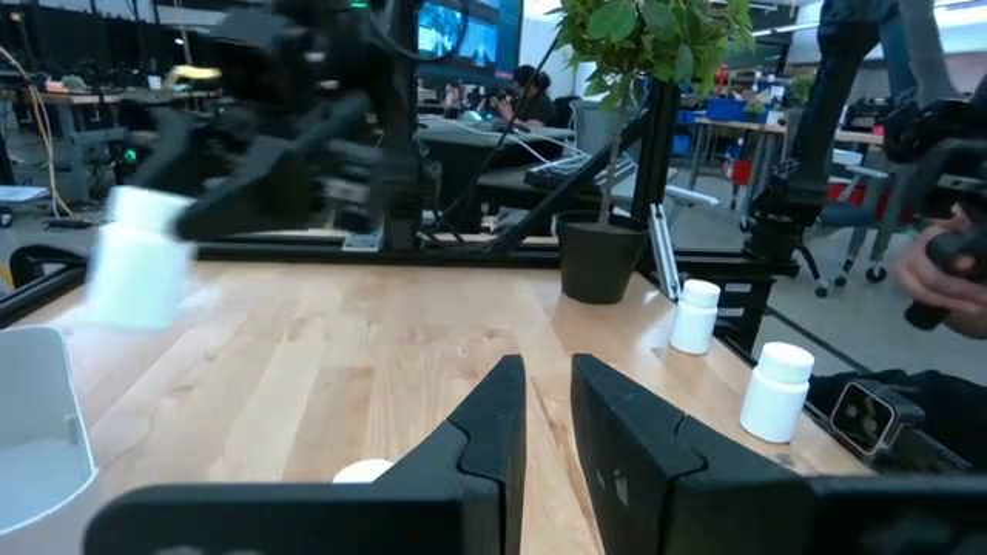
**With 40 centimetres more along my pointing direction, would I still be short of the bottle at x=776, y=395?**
No.

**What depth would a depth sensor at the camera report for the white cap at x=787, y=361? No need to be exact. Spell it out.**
Thirty-eight centimetres.

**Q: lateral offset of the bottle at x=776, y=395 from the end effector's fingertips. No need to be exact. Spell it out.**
Right by twenty centimetres.

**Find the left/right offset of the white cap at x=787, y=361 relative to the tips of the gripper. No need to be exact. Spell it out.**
Right by twenty-one centimetres.

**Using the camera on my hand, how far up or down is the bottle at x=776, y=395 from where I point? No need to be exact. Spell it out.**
Down by sixteen centimetres.

